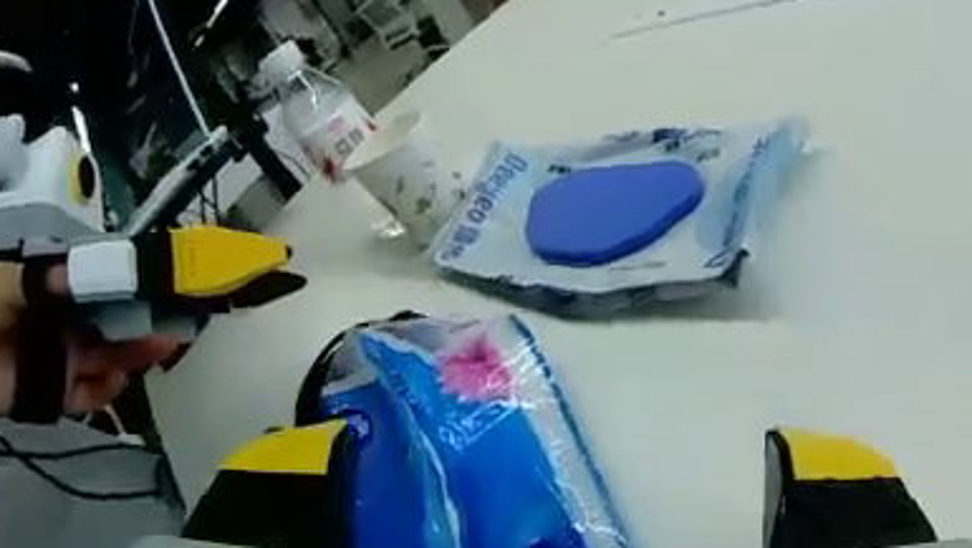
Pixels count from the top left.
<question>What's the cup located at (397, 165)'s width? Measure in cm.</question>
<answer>It measures about 5.3 cm.</answer>
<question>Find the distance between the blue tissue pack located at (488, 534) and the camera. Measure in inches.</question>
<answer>The blue tissue pack located at (488, 534) sits about 5.7 in away.</answer>
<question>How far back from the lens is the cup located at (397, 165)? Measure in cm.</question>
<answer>About 32.8 cm from the camera.</answer>
